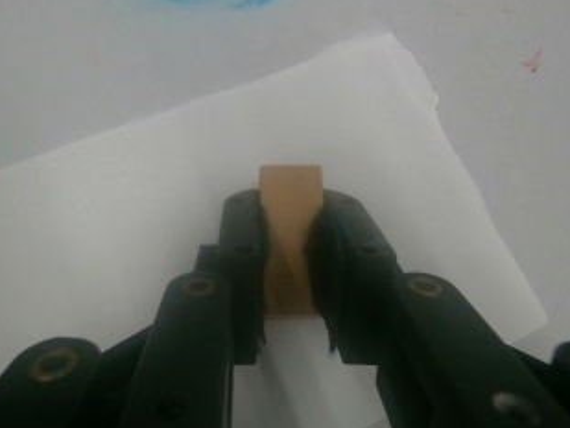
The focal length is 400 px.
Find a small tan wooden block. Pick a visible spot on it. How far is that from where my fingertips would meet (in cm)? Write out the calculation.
Where the fingertips would meet: pixel (287, 237), depth ≈ 11.2 cm
Small tan wooden block: pixel (290, 183), depth ≈ 9.4 cm
Ahead = object depth - fingertip depth = 9.4 - 11.2 = -1.8 cm
Right of the fingertips ≈ -0.1 cm
Down from the fingertips ≈ -1.4 cm
Straight-line distance = √(ahead² + right² + down²) = √((-1.8)² + (-0.1)² + (-1.4)²) = 2.3 cm
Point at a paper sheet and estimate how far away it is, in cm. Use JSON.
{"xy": [78, 227], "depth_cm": 11.2}
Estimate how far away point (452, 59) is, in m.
0.141
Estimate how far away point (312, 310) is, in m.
0.091
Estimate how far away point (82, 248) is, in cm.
11.1
